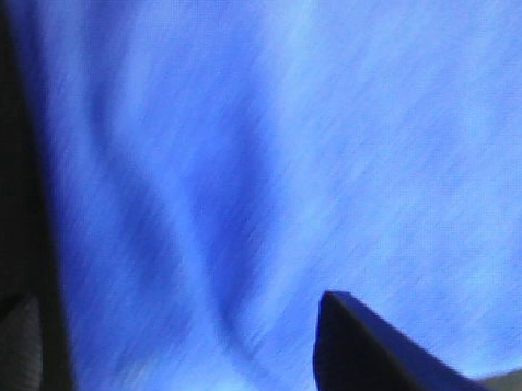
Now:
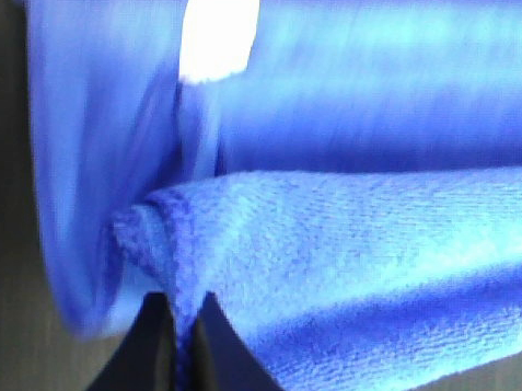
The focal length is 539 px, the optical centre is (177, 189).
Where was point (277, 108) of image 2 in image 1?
hidden
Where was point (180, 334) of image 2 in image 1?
on the gripper
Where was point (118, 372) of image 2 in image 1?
on the gripper
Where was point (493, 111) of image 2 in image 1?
out of view
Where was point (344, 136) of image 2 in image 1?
hidden
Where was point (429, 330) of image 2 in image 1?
out of view
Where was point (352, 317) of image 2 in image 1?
out of view
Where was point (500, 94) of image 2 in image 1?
out of view
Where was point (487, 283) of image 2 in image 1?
out of view
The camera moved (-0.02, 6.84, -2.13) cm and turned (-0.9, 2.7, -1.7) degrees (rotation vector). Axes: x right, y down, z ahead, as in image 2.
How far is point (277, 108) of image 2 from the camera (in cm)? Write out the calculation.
Same point in image 1: hidden, so can't triangulate
Depth by eye ≈ 19.7 cm
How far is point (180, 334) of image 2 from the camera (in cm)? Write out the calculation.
Same point in image 1: it moves with the camera, so can't triangulate
Depth by eye ≈ 10.1 cm
